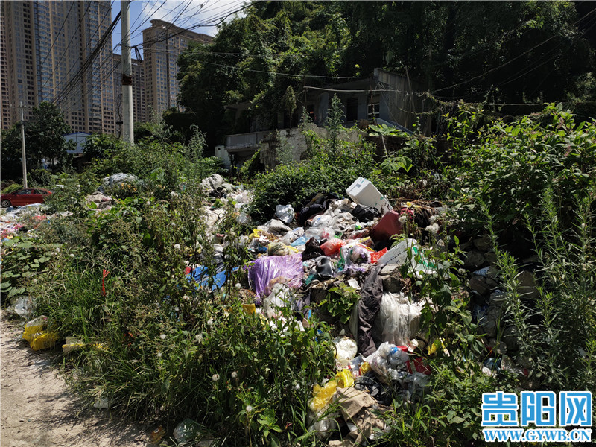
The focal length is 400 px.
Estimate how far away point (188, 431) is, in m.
2.42
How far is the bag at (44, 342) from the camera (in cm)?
387.0
